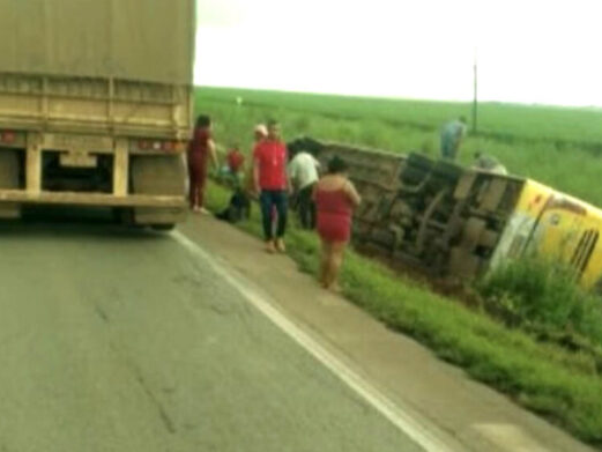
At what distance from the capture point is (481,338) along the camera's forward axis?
451 inches

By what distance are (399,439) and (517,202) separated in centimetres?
1087

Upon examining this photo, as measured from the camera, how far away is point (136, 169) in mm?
16794

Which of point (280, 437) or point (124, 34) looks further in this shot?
point (124, 34)

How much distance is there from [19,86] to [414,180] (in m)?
7.64

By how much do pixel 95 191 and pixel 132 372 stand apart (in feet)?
26.9

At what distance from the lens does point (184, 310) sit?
11827 mm

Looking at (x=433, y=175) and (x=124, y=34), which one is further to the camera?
(x=433, y=175)

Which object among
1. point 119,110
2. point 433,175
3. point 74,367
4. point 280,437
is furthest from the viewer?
point 433,175

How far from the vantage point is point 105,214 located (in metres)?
19.4

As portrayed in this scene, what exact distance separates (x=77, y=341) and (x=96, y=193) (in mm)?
6731

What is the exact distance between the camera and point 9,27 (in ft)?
52.1

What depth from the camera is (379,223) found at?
860 inches

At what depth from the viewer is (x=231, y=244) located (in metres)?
17.1

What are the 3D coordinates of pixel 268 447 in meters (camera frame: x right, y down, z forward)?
(-0.18, 1.24, 7.29)

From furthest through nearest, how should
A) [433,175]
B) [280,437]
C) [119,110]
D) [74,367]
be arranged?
[433,175] → [119,110] → [74,367] → [280,437]

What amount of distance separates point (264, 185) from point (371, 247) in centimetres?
517

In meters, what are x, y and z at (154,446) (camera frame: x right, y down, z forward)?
(-0.81, 1.22, 7.20)

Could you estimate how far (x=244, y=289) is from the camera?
13269 mm

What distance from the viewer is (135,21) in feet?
53.8

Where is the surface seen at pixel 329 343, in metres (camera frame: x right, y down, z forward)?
(0.24, 0.97, 10.73)

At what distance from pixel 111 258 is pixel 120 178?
72.0 inches

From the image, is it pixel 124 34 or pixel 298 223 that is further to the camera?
pixel 298 223
